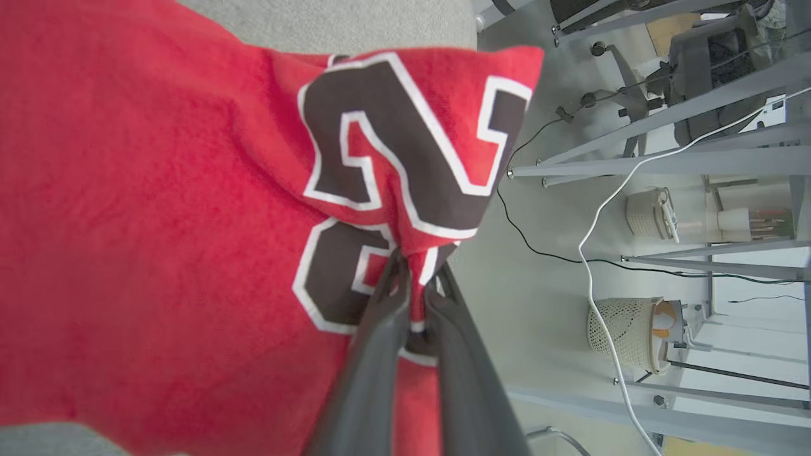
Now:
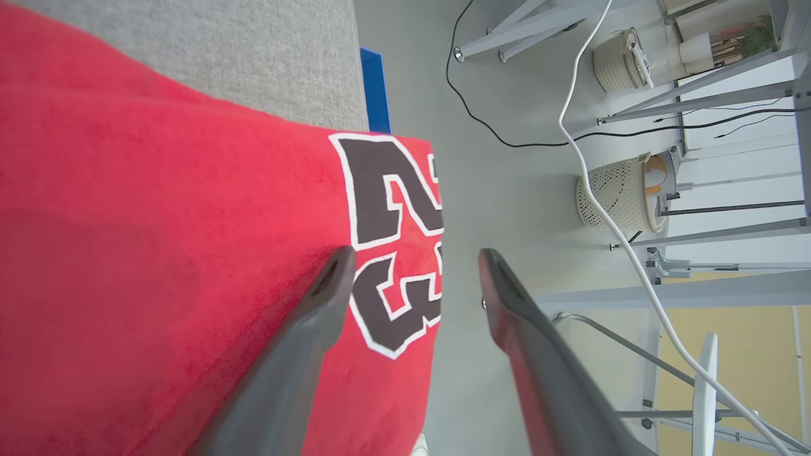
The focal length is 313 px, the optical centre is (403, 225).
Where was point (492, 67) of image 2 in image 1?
[535, 189]
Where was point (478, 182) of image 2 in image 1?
[501, 277]
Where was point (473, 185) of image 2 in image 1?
[496, 278]
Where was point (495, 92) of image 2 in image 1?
[532, 208]
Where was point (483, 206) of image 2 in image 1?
[500, 298]
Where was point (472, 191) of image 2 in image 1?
[494, 283]
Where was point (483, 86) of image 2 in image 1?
[523, 201]
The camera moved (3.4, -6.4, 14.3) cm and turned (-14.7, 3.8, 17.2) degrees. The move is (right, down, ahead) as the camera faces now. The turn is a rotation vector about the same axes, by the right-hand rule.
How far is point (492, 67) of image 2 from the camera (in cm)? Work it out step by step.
In image 1: (535, 189)
Lens distortion: small
Corrected for the turn = (535, 189) rotated by (14.7, -3.8, -17.2) degrees = (491, 69)
Disparity in y = 69 − 67 = 2 px, too small to triangulate
Estimated depth ≈ 105.8 cm
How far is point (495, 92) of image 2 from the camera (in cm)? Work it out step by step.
In image 1: (532, 208)
Lens distortion: small
Corrected for the turn = (532, 208) rotated by (14.7, -3.8, -17.2) degrees = (492, 90)
Disparity in x = 492 − 495 = -3 px, too small to triangulate
Estimated depth ≈ 105.4 cm
